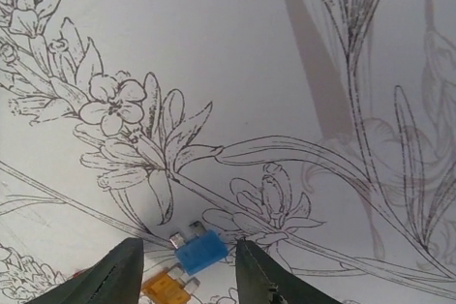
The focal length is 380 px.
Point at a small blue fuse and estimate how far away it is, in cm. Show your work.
Location: (198, 252)
Opposite edges: (178, 258), (216, 235)
Size in the image = √((216 − 178)² + (258 − 235)²) = 44 px
Actual size ≈ 1.8 cm
Depth = focal length × actual size ÷ size in the image = 380 × 1.8 ÷ 44 = 15.5 cm
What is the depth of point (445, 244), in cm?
15.7
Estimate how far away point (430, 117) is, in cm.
13.5
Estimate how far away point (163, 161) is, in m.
0.140
